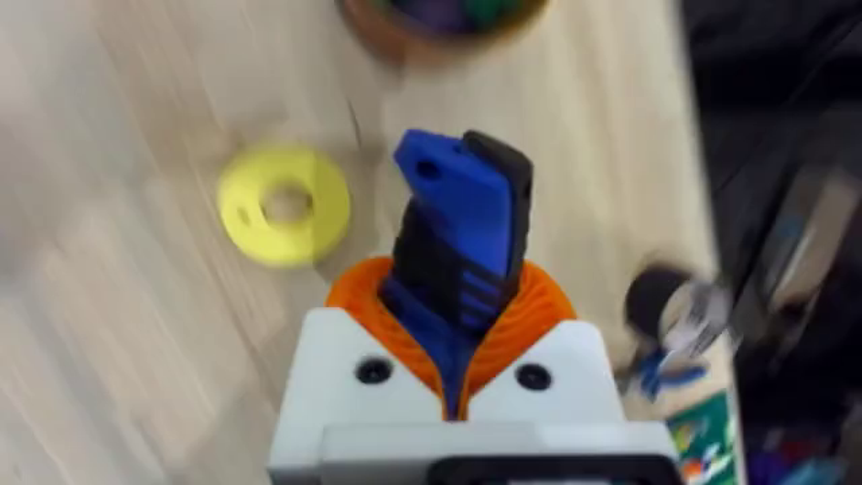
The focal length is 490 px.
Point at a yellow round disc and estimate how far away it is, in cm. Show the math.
Position in the image: (283, 243)
Opposite edges: (220, 206), (349, 206)
Apparent span = 349 - 220 = 129 px
Actual span ≈ 8.9 cm
Distance = focal length · actual span / apparent span = 490 · 8.9 / 129 = 33.8 cm
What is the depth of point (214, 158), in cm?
34.3
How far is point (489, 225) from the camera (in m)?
0.150
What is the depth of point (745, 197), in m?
1.700
